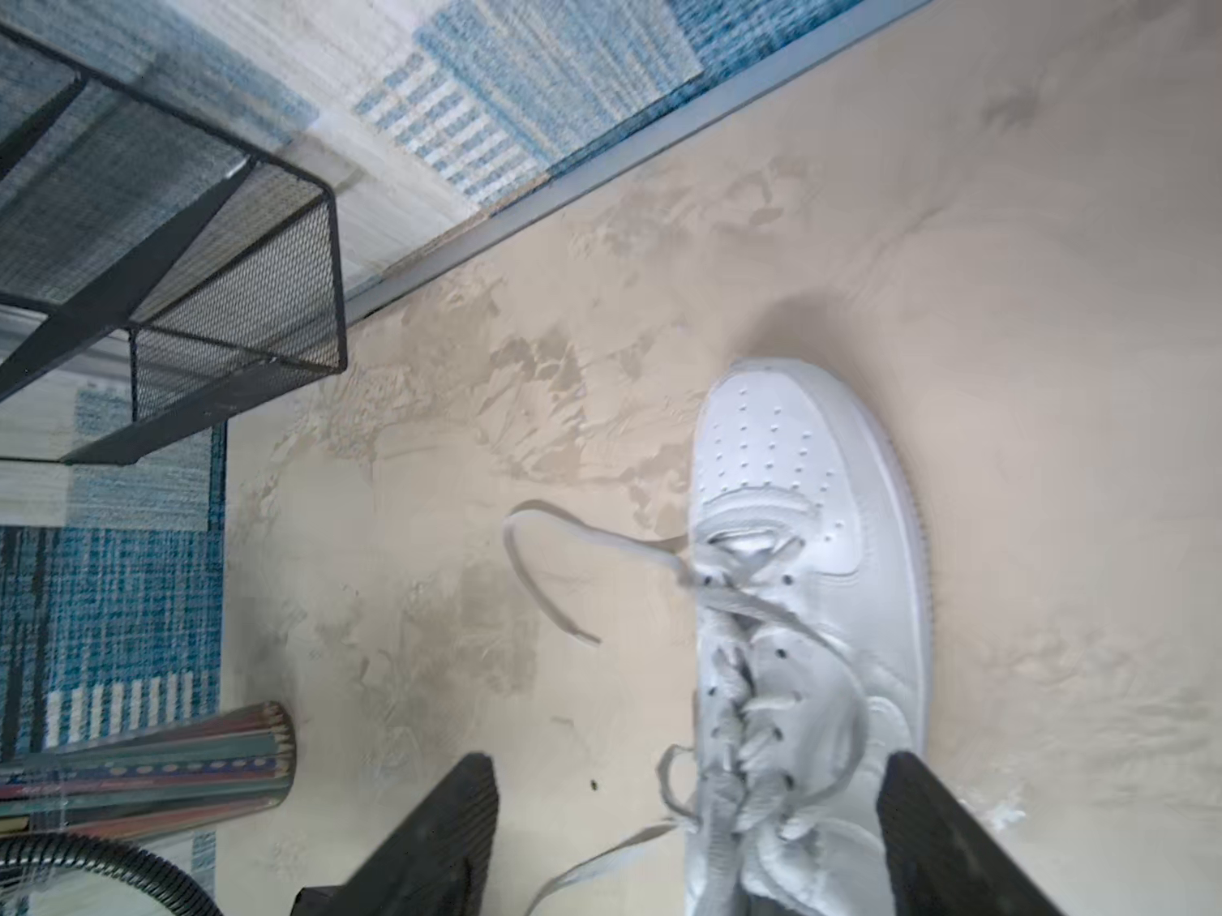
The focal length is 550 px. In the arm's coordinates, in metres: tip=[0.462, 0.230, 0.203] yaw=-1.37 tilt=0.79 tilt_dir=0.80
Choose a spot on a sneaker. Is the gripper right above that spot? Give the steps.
Sneaker: at (812, 520)
Going straight down, the gripper lands at: (845, 680)
Error right in the picture ≈ -0.011 m
Error up in the picture ≈ 0.054 m
Picture right, in the arm's axes = (cos(yaw), sin(yaw)) = (cos(-1.37), sin(-1.37)) = (0.199, -0.980)
Picture up, in the arm's axes = (-sin(yaw), cos(yaw)) = (0.980, 0.199)
Move = error right × picture right + error up × picture up = -0.011 × (0.199, -0.980) + 0.054 × (0.980, 0.199) = (0.051, 0.022) m
New position = tip + move = (0.462, 0.230) + (0.051, 0.022) = (0.513, 0.252) m
Distance to move = √(0.051² + 0.022²) = 0.056 m
Lined up (within 0.02 m)? 0.056 ≥ 0.02, so no
